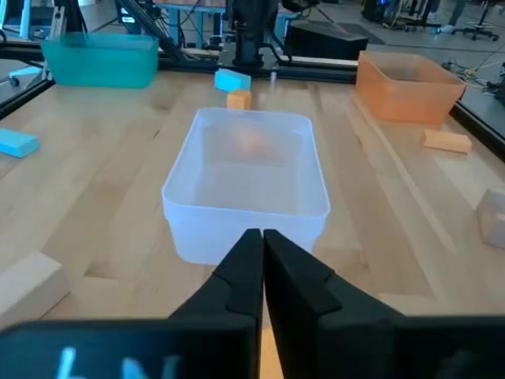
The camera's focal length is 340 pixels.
How far apart are the jaw tips and the tan block seen at [19, 296] in centimetres?

About 20.3 centimetres.

